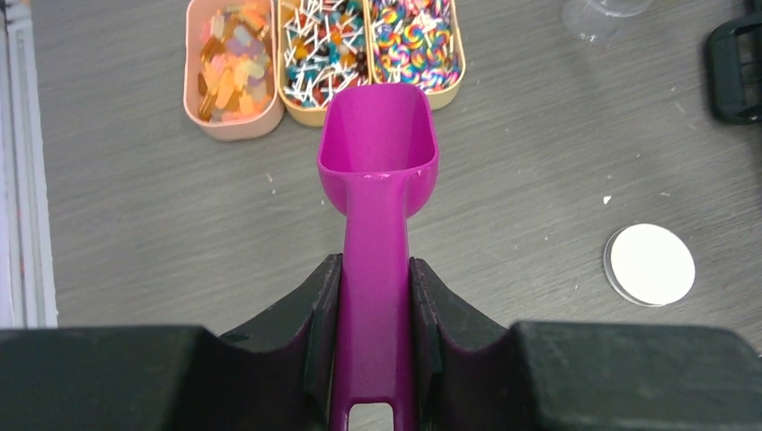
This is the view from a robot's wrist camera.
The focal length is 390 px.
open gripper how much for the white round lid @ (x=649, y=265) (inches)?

About 3.5 inches

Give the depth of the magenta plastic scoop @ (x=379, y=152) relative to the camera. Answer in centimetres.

About 23.3 centimetres

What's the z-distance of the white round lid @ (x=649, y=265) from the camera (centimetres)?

About 38.6 centimetres

